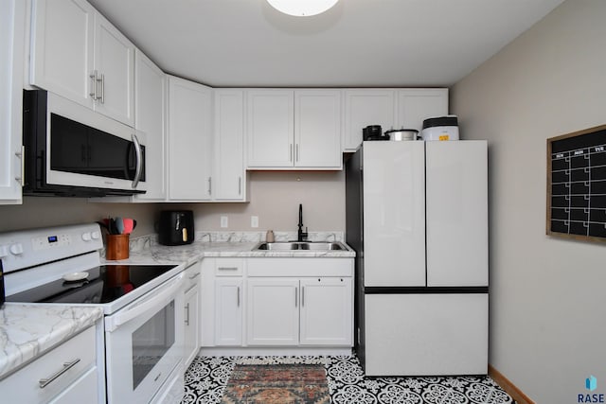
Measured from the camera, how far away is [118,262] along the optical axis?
1.84 meters

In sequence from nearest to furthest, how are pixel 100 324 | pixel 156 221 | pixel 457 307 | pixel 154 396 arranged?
pixel 100 324
pixel 154 396
pixel 457 307
pixel 156 221

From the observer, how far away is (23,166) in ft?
3.44

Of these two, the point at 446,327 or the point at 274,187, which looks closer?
the point at 446,327

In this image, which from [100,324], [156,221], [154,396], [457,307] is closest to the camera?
[100,324]

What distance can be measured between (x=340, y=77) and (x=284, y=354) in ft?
7.71

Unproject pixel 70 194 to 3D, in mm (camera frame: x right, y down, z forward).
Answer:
(-1143, -37, 1383)

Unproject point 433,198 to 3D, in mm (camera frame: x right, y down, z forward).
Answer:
(928, -27, 2004)

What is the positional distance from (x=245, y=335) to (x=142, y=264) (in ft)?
3.27

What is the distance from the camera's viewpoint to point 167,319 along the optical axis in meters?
1.59

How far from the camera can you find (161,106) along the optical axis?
221 cm

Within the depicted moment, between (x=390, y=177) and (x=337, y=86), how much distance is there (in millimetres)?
1072

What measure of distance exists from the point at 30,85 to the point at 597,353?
9.06 feet

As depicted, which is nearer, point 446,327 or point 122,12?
point 122,12

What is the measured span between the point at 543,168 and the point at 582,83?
17.9 inches

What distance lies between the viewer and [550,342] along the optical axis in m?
1.58

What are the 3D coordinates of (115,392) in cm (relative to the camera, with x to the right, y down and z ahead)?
(-75, 76, 112)

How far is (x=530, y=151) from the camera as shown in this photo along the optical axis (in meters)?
1.71

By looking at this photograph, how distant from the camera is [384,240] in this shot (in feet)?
6.65

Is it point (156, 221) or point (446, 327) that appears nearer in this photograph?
point (446, 327)

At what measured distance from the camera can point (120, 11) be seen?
156 centimetres

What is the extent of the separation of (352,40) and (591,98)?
1.29m

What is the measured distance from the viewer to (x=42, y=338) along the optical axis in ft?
2.74
